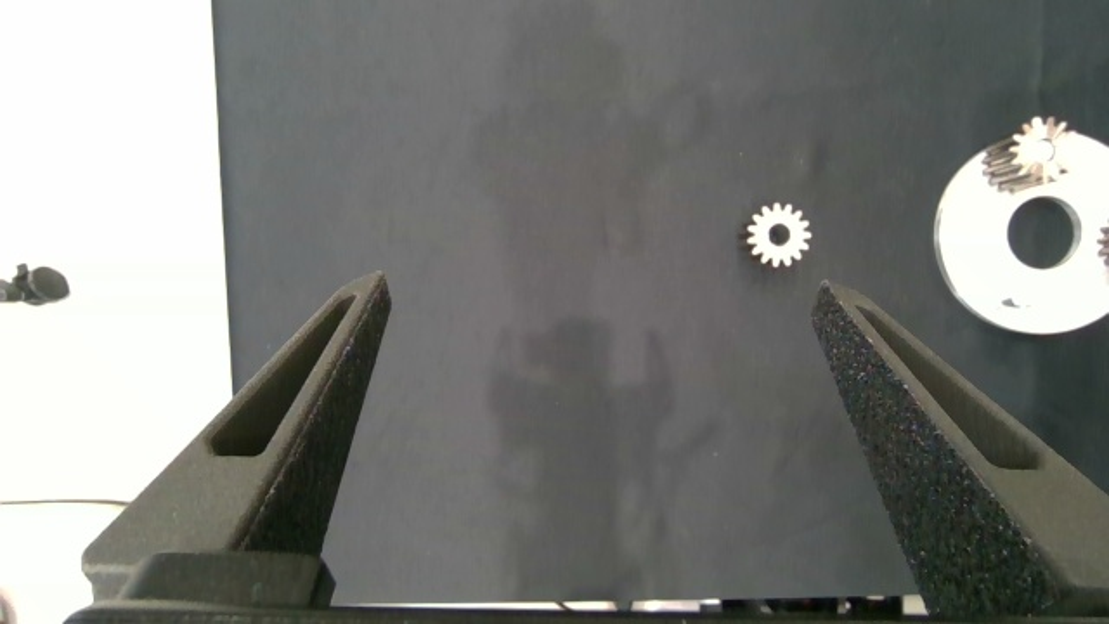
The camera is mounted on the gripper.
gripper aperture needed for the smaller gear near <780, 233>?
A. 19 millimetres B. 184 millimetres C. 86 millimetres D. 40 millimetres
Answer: D. 40 millimetres
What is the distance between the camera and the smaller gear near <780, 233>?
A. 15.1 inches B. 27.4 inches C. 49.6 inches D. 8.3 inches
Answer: A. 15.1 inches
